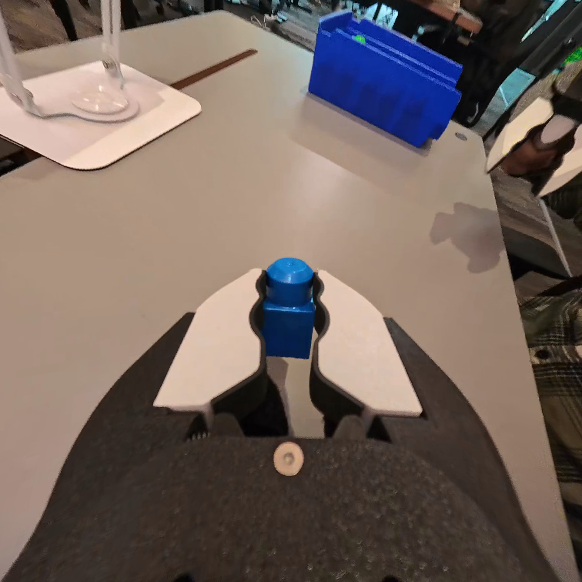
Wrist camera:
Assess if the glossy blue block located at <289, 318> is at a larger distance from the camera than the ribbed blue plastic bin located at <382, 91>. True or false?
False
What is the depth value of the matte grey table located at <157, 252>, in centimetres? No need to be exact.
About 23 cm
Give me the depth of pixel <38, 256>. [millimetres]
About 202 mm
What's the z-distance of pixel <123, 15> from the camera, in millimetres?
About 1760 mm
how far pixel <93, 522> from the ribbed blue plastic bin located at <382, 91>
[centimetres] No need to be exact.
About 62 cm
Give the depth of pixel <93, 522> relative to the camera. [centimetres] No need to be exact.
About 4 cm
